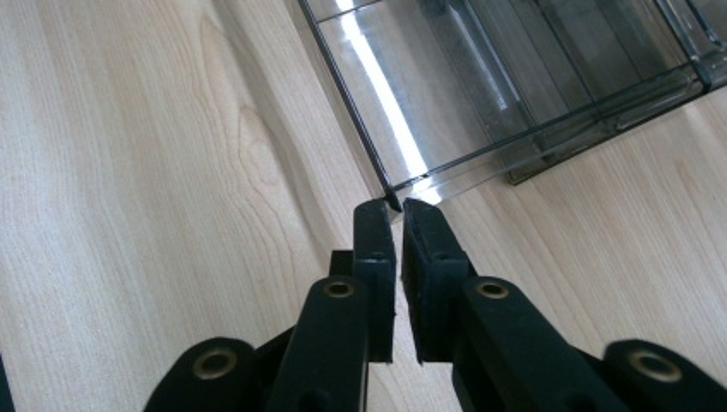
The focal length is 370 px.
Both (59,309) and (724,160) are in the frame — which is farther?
(724,160)

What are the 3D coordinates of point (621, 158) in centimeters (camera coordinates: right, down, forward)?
(15.1, -2.7, 21.6)

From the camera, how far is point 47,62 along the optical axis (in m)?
0.184

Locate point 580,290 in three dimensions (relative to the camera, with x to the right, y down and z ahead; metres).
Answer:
(0.115, 0.045, 0.196)

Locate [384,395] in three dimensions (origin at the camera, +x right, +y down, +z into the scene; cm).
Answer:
(1.0, 8.8, 17.3)

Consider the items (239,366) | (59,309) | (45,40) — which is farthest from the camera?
(45,40)

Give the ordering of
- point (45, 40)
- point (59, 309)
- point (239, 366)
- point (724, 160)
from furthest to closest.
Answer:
1. point (724, 160)
2. point (45, 40)
3. point (59, 309)
4. point (239, 366)

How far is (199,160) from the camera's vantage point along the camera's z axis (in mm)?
184

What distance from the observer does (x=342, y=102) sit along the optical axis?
0.201m

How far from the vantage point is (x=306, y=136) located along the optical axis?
19.4cm

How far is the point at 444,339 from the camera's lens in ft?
0.256

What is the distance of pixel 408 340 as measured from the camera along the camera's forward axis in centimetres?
17.9

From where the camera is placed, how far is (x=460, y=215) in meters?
0.196

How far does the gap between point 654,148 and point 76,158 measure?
1.031 feet

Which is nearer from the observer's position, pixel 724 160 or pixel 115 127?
pixel 115 127

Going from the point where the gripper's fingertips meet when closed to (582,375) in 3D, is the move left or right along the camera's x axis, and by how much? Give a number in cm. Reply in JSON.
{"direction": "right", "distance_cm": 2.1}

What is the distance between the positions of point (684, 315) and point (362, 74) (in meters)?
0.219

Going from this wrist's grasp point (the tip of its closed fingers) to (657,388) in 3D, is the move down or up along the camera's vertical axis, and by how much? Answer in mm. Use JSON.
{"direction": "down", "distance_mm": 18}

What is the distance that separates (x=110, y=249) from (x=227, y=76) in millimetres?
102

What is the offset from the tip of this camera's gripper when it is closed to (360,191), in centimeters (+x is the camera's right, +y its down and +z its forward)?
(-1.0, -1.4, 8.0)

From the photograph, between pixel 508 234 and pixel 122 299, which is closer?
pixel 122 299

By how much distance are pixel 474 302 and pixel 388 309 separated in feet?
0.066

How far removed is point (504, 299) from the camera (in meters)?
0.066

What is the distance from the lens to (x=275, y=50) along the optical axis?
0.202 m

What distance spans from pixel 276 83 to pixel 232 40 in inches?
1.35

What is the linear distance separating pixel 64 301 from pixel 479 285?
18.2 cm

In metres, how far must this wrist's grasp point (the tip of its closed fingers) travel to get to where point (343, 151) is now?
0.092
